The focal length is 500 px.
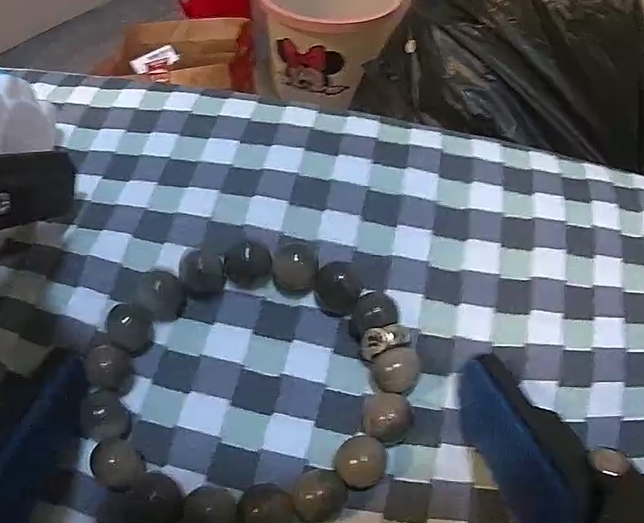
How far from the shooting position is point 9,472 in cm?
6.8

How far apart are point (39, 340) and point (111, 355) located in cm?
2.3

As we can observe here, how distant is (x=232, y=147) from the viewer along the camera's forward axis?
147 millimetres

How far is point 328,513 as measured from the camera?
0.321 ft

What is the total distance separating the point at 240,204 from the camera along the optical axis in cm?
13.7

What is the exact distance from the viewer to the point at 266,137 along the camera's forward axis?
0.490 ft

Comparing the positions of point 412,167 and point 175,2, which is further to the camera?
point 175,2

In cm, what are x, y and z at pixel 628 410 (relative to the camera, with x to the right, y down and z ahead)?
(8.1, 4.0, 11.0)

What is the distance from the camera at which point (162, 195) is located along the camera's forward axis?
0.14 metres

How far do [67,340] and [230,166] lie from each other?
2.68 inches

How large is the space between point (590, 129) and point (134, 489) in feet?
1.84

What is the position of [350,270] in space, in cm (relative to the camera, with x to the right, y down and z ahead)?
(0.7, 0.2, 12.5)

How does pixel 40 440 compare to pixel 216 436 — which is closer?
pixel 40 440

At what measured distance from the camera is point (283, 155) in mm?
146

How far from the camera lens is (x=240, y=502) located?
0.319 feet

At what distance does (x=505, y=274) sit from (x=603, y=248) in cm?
3.5

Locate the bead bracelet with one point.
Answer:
[251,385]

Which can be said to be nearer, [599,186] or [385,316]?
[385,316]
